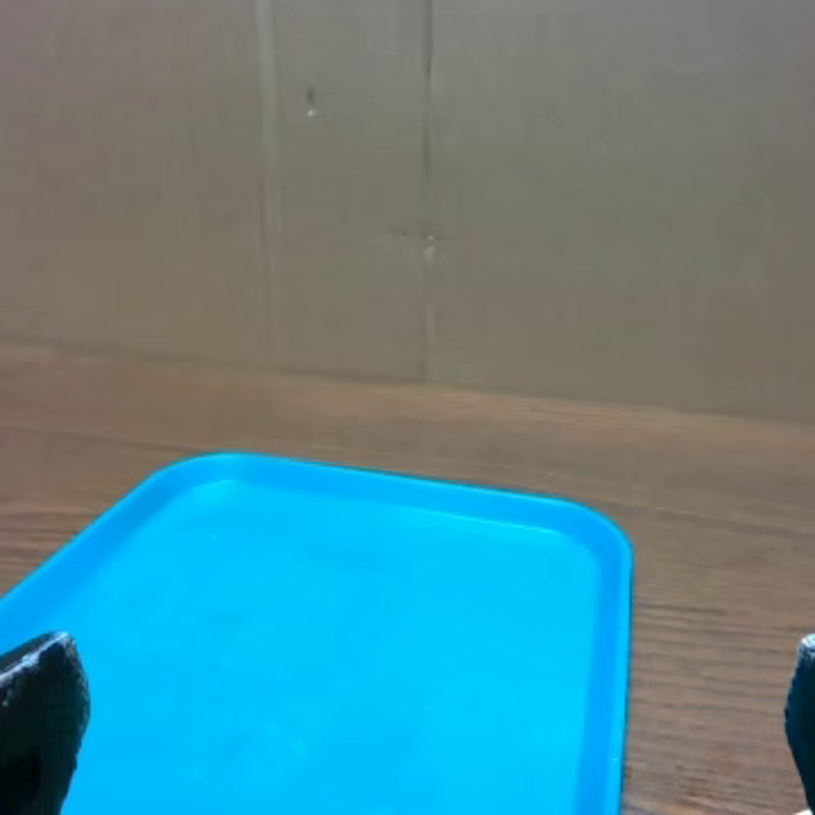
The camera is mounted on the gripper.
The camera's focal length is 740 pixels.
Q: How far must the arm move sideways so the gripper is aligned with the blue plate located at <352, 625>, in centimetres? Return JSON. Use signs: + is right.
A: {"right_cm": -4.2}
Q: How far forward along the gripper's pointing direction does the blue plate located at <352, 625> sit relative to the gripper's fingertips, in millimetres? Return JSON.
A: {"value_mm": 217}
